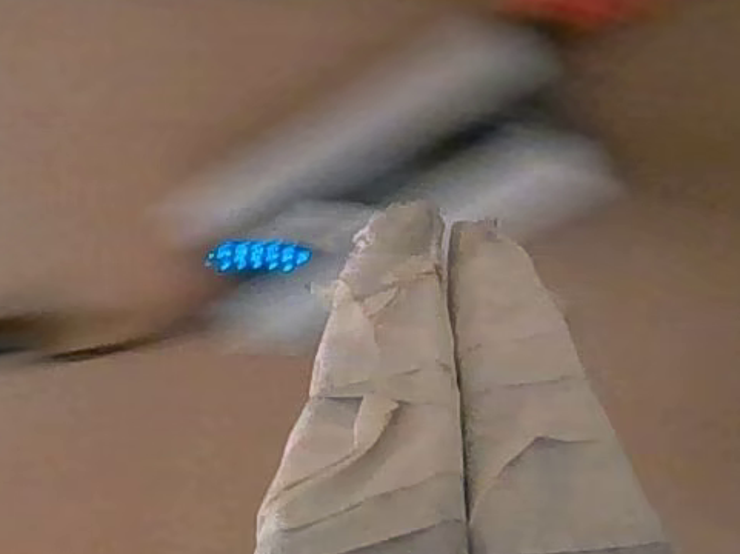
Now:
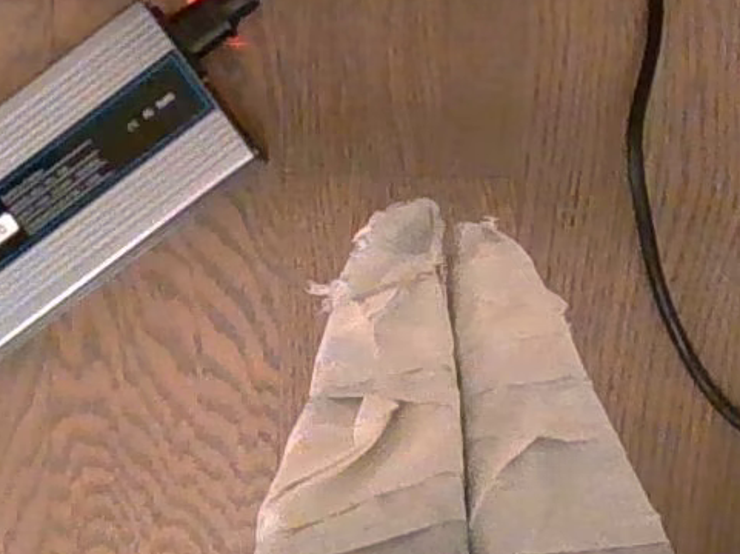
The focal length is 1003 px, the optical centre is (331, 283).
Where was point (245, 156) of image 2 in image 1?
[580, 176]
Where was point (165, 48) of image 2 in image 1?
[517, 63]
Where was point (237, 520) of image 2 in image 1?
hidden
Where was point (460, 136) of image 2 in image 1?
out of view
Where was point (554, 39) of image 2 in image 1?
out of view
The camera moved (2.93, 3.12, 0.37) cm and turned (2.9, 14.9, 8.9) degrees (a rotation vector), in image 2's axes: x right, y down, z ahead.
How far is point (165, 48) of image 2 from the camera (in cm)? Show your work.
Same point in image 1: (517, 63)
Lens distortion: small
Corrected for the turn = (517, 63) rotated by (-2.9, -14.9, -8.9) degrees = (223, 112)
Disparity in y = 112 - 48 = 64 px
Pixels from centre = 112 - 283 = -171 px
Depth = (focal length * move down - pixels from centre * move ahead) / disparity = (1003 * 3.12 - (-171) * 0.37) / 64 = (3129.36 - (-63.27)) / 64 = 3192.63 / 64 = 49.9 cm
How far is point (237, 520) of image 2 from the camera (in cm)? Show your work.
Same point in image 1: hidden, so can't triangulate
Estimated depth ~ 57.1 cm
